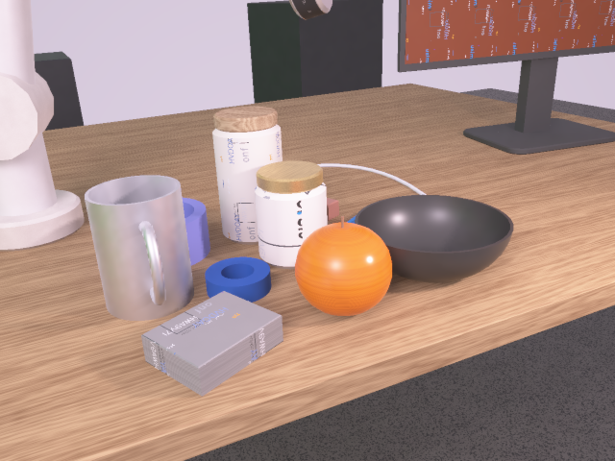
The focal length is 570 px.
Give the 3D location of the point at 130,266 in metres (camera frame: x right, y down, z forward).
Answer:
(-0.151, 0.031, 0.479)

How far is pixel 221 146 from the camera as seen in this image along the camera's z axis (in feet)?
1.977

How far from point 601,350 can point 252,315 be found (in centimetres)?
176.6

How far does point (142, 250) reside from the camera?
0.476m

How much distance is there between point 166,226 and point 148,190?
71 mm

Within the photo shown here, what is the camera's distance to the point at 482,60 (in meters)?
0.936

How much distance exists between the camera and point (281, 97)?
8.474 ft

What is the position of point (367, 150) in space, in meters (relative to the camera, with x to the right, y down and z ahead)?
(0.105, -0.141, 0.998)

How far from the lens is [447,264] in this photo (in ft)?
1.627

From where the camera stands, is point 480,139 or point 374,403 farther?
point 374,403

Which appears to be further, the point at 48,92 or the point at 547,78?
the point at 547,78

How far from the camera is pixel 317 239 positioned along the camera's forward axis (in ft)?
1.552

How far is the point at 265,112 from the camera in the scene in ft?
1.993

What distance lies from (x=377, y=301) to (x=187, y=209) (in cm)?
26.9

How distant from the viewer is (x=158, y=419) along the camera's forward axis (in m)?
0.383

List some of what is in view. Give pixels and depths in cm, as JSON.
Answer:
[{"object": "bowl", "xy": [438, 233], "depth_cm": 61.7}, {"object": "monitor", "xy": [538, 49], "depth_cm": 96.1}, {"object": "jar", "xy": [288, 208], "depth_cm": 55.1}, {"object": "mug", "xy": [129, 247], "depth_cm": 47.2}]

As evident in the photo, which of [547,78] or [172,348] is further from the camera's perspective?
[547,78]

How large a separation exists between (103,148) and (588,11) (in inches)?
35.47
